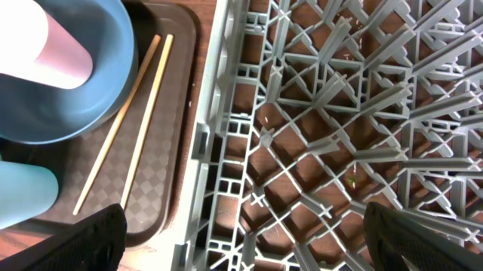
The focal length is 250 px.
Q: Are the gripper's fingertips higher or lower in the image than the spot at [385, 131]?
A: lower
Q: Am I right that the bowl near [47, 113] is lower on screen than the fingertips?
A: no
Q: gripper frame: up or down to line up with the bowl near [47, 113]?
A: down
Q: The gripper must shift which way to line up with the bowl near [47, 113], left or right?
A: left
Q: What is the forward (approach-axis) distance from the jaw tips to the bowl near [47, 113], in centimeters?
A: 21.6
